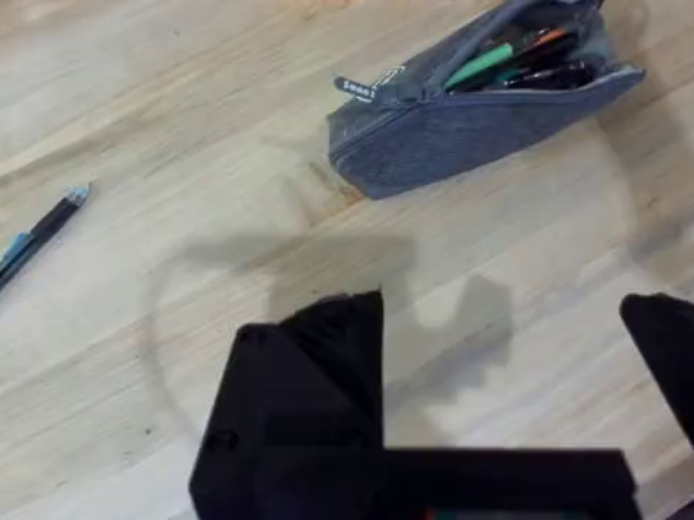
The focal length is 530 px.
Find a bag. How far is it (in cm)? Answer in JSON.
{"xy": [418, 132], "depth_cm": 35.3}
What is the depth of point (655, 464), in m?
0.445
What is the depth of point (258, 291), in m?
0.401
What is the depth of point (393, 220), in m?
0.419
